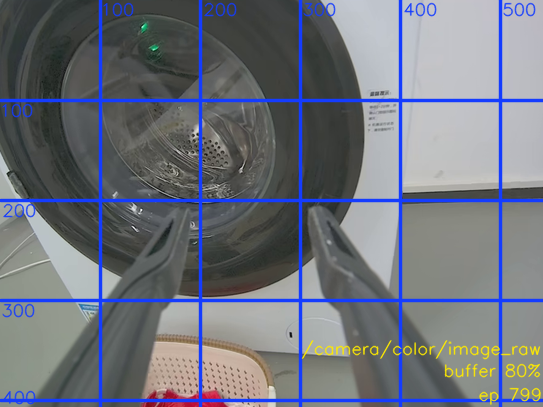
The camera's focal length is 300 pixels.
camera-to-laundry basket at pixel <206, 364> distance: 54 centimetres
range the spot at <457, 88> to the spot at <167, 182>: 86 centimetres
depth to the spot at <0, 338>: 75 centimetres
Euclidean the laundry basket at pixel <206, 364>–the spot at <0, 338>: 66 centimetres
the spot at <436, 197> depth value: 108 centimetres
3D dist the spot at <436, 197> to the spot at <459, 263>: 31 centimetres
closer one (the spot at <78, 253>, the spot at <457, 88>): the spot at <78, 253>
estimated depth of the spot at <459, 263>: 83 centimetres
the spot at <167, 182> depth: 49 centimetres
